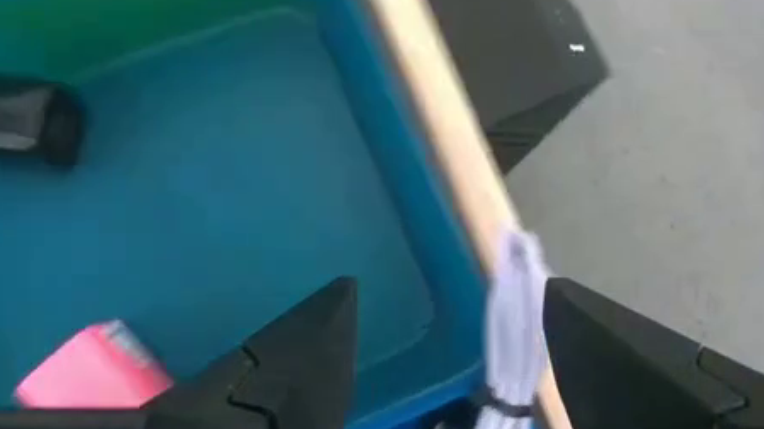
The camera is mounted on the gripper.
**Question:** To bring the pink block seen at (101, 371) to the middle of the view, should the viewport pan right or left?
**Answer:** left

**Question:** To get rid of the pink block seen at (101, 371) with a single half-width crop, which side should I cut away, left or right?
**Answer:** left

